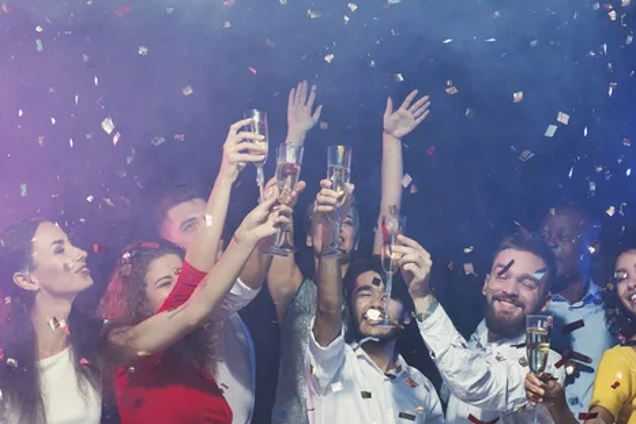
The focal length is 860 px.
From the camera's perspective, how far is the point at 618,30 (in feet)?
14.1

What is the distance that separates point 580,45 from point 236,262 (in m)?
2.40

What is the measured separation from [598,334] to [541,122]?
127 cm

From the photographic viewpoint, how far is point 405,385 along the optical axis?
3.13m

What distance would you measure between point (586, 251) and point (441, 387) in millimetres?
902

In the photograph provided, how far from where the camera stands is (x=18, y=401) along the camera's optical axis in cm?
284

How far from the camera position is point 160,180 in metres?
3.59

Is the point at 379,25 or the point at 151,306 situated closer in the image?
the point at 151,306

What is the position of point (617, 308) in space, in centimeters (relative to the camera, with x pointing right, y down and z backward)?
(119, 38, -339)

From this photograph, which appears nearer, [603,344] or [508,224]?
[603,344]

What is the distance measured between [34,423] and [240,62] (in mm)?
1731

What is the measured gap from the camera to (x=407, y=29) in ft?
13.3

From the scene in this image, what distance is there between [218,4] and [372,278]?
1.38m

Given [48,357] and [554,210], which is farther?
[554,210]

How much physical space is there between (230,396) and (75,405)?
0.56 m

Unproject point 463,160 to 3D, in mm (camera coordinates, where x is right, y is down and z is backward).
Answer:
(716, -254, -4200)

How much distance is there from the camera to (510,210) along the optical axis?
4233 millimetres

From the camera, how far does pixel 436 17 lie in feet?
13.5

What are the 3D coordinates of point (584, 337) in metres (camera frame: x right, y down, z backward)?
(1.08, 0.51, -3.44)

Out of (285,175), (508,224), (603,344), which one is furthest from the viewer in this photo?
(508,224)

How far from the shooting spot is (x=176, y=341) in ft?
9.55

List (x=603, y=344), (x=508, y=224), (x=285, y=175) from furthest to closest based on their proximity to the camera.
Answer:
(x=508, y=224), (x=603, y=344), (x=285, y=175)

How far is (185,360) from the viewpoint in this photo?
299 cm
